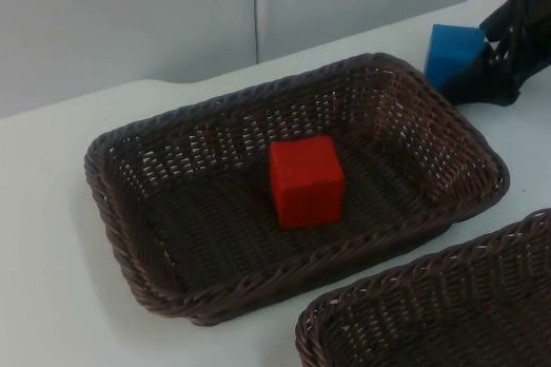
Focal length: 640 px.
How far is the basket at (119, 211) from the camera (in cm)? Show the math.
True size ≈ 29.5 cm
Opposite edges: (112, 245), (465, 119)
Apparent size = √((465 - 112)² + (245 - 119)²) = 375 px
Depth = focal length · true size / apparent size = 640 · 29.5 / 375 = 50.3 cm
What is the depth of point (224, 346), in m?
0.48
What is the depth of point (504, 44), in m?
0.57
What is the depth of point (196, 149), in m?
0.55
